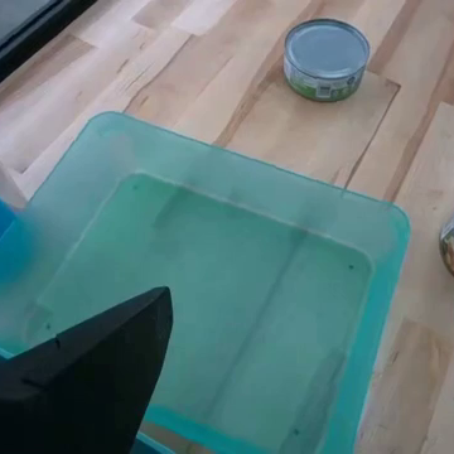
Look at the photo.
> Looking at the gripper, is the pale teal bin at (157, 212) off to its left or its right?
That's left.
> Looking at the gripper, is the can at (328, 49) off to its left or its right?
That's right.
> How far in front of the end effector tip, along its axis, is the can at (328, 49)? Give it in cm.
Something like 34.4 centimeters.
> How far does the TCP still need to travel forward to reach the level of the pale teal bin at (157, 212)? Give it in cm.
The pale teal bin at (157, 212) is 24.1 centimeters ahead.
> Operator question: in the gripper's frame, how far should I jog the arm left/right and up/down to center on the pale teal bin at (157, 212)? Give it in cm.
In the gripper's frame, pointing the fingers straight at the pale teal bin at (157, 212) calls for a shift of 11.8 centimeters to the left and 5.0 centimeters down.
